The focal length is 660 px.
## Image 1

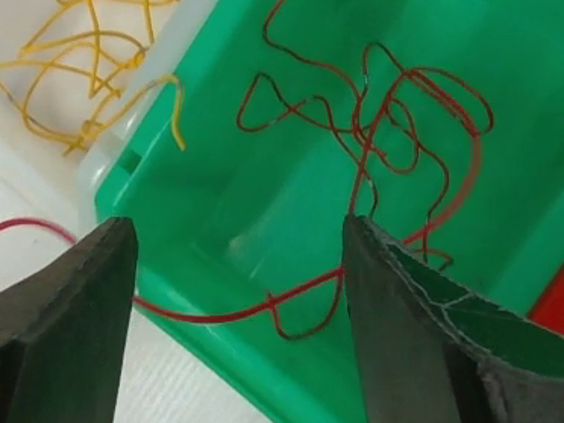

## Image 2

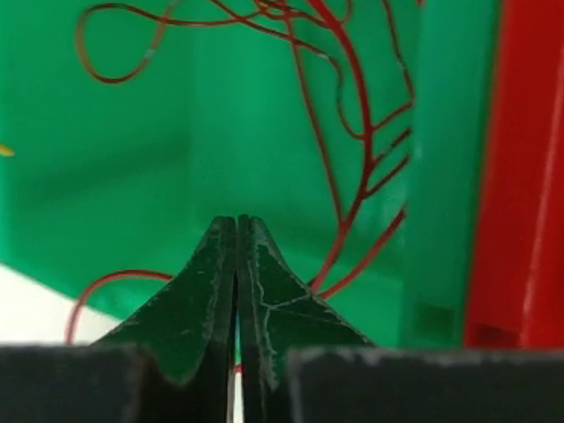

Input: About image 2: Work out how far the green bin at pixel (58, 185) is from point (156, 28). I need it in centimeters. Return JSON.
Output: {"answer_cm": 5.4}
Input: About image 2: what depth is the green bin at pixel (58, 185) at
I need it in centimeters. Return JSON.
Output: {"answer_cm": 16.9}
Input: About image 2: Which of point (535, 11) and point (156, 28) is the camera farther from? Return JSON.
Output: {"answer": "point (156, 28)"}
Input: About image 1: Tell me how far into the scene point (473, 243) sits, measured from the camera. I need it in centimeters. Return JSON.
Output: {"answer_cm": 24.4}
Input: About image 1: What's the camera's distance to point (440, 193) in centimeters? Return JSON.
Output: {"answer_cm": 24.8}
